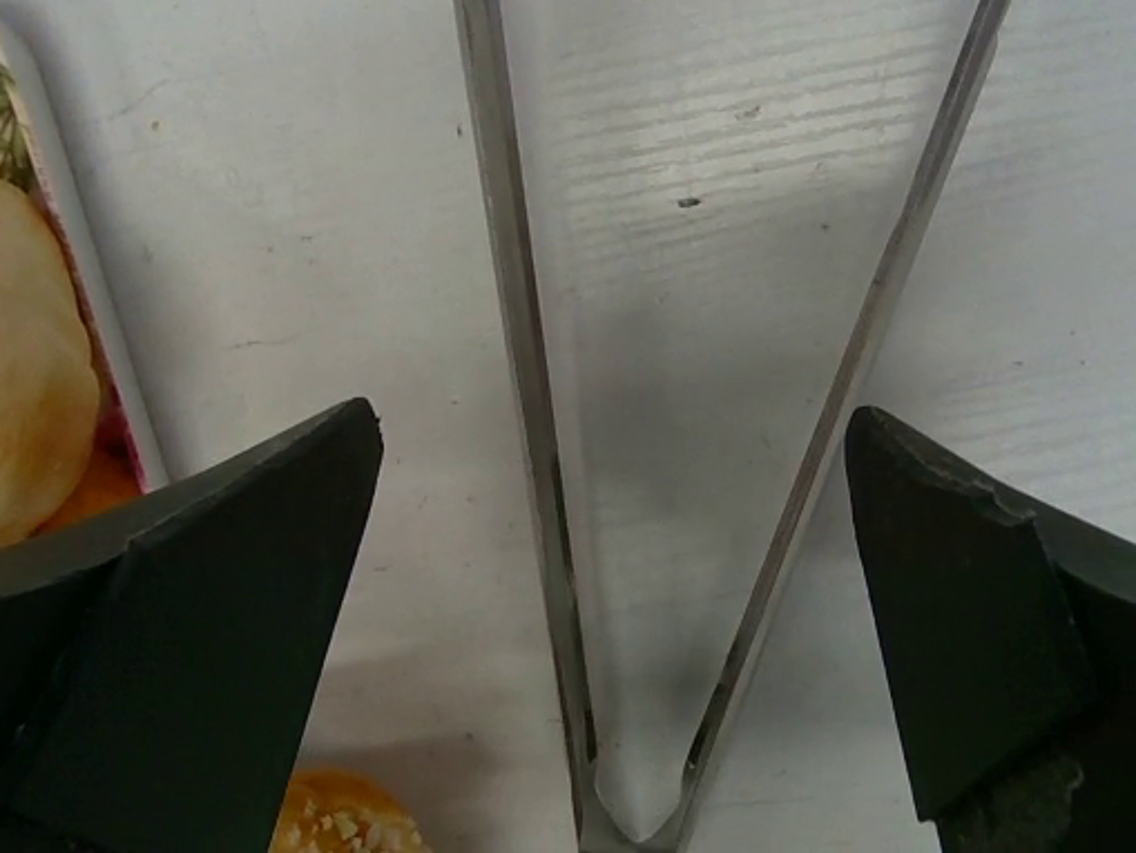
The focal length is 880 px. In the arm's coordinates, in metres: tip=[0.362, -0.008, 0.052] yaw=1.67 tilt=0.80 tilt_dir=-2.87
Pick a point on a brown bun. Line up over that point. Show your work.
Brown bun: at (335, 809)
Spot straight below the gripper: (647, 390)
Offset right in the picture ≈ -0.052 m
Offset up in the picture ≈ -0.075 m
Picture right, in the arm's axes = (cos(yaw), sin(yaw)) = (cos(1.67), sin(1.67)) = (-0.099, 0.995)
Picture up, in the arm's axes = (-sin(yaw), cos(yaw)) = (-0.995, -0.099)
Move = offset right × picture right + offset up × picture up = -0.052 × (-0.099, 0.995) + (-0.075) × (-0.995, -0.099) = (0.080, -0.044) m
Goal = tip + move = (0.362, -0.008) + (0.080, -0.044) = (0.442, -0.052) m
Length of the move = √(0.080² + (-0.044)²) = 0.091 m
Lined up to begin with (within 0.02 m)? 0.091 ≥ 0.02, so no
